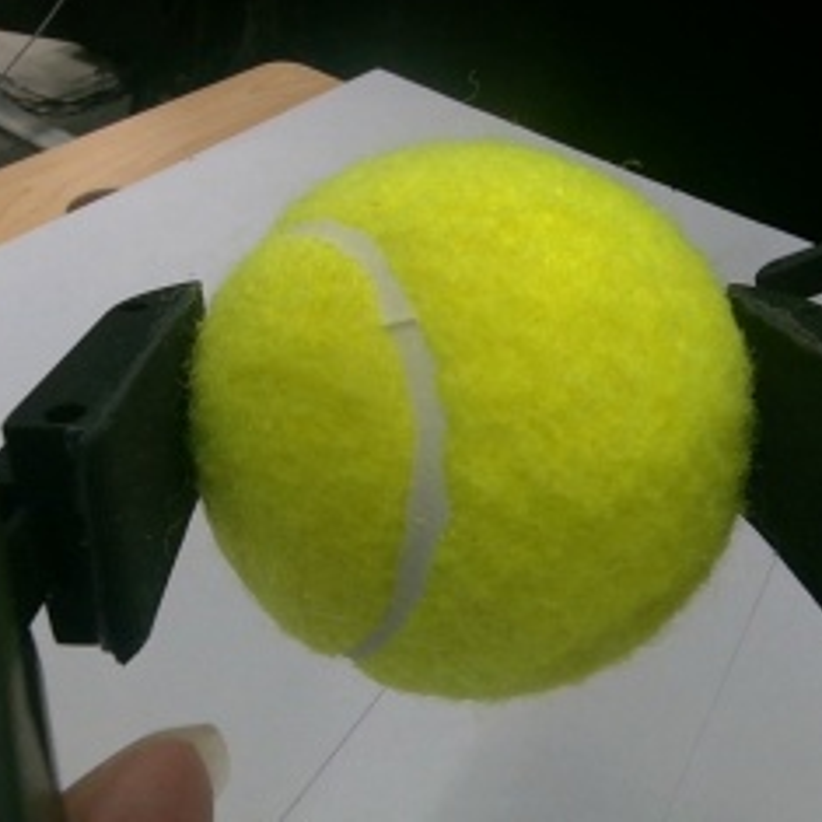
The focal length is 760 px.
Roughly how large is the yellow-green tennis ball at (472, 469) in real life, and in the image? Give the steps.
Actual span ≈ 6.9 cm
Opposite edges: (472, 141), (472, 697)
Apparent span = 697 - 141 = 556 px
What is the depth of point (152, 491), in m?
0.09
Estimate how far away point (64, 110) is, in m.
1.93
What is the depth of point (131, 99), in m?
2.00
